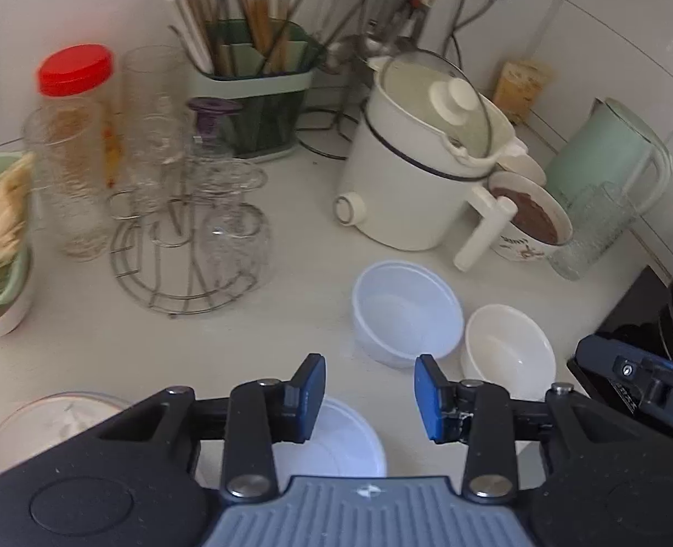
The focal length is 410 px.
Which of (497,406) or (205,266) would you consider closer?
(497,406)

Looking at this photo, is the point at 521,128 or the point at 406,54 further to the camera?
the point at 521,128

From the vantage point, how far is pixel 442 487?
5.9cm

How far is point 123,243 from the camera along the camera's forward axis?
407 millimetres

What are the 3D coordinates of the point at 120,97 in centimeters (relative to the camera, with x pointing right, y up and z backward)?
(-24.0, 18.9, -37.4)

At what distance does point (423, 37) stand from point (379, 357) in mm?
577

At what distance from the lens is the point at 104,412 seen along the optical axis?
0.852ft

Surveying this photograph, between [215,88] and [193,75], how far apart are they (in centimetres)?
3.1

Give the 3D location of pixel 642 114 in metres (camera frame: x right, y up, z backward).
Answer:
(0.669, 0.353, -0.670)

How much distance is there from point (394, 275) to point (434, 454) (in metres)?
0.195

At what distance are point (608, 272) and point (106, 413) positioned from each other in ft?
2.544

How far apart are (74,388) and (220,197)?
0.716 ft

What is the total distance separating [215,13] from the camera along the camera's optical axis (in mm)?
350

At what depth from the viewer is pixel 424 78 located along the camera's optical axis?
16.80 inches

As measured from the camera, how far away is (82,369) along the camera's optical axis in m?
0.317

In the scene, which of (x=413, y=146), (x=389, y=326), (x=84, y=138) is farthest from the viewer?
(x=389, y=326)

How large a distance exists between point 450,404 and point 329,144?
568 millimetres

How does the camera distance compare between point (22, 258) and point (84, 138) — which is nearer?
point (22, 258)

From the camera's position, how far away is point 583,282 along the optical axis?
0.594 meters

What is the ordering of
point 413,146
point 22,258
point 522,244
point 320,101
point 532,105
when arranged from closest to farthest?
point 22,258, point 413,146, point 522,244, point 320,101, point 532,105

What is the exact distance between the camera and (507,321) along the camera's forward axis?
0.443m

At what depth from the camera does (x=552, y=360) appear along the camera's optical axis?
16.02 inches

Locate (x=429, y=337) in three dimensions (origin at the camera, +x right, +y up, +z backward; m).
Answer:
(0.100, -0.070, -0.433)
